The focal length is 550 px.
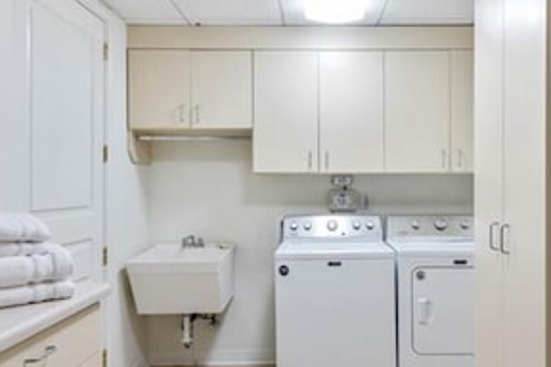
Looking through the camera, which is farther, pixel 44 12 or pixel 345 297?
pixel 345 297

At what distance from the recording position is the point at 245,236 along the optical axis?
3.85 m

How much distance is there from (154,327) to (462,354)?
203 centimetres

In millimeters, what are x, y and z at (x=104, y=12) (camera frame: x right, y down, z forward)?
(-938, -958, 3160)

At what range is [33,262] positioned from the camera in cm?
147

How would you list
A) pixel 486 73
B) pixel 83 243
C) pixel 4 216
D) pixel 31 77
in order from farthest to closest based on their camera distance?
pixel 83 243 → pixel 31 77 → pixel 486 73 → pixel 4 216

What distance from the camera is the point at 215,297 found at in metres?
3.26

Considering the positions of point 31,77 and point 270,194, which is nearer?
point 31,77

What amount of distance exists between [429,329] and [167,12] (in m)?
2.34

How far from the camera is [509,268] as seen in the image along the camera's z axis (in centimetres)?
177

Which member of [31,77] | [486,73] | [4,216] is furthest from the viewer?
[31,77]

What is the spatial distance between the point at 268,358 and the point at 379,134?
1712mm

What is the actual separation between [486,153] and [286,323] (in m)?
1.54

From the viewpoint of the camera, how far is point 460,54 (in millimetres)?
3390

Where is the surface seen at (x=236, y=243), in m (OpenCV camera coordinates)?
(-0.25, 0.42, 3.87)

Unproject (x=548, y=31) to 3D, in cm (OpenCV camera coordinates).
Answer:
(77, -43, 148)

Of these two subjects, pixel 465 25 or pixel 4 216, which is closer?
pixel 4 216

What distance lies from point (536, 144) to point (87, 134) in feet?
7.29

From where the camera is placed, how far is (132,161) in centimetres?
361

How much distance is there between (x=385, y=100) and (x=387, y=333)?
143cm

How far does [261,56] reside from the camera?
3.50 meters

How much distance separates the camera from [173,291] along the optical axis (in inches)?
130

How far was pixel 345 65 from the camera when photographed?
3.46 meters
